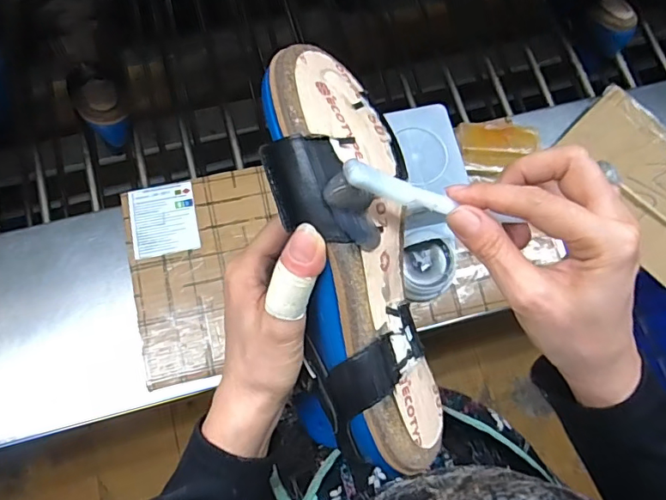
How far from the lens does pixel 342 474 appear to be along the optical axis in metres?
0.365

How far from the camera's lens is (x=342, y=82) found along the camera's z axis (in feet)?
0.899

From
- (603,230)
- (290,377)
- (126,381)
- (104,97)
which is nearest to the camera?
(603,230)

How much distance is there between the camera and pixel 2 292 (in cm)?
56.1

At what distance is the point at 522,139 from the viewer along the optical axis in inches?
23.52

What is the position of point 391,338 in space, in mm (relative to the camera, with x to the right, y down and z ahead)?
(31, 46, 259)

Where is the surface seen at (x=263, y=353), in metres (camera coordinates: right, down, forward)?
(-0.037, 0.054, 0.257)

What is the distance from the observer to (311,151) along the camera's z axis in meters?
0.227

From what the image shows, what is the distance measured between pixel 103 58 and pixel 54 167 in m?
0.368

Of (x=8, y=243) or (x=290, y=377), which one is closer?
(x=290, y=377)

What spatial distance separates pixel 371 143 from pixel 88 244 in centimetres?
44.7

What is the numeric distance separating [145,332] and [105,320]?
51 millimetres

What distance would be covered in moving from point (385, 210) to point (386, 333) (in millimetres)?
63

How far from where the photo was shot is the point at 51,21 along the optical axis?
0.636m

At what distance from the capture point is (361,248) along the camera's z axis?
0.238 metres

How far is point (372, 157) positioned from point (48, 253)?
0.482m

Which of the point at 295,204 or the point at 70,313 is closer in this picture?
the point at 295,204

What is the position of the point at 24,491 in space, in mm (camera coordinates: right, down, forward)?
(-772, 604, 1219)

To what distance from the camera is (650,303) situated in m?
1.199

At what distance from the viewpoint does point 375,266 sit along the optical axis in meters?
0.248

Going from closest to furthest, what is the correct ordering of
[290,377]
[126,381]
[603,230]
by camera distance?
[603,230] < [290,377] < [126,381]

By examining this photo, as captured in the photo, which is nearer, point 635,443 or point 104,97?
point 635,443

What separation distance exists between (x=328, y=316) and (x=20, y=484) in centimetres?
135.6
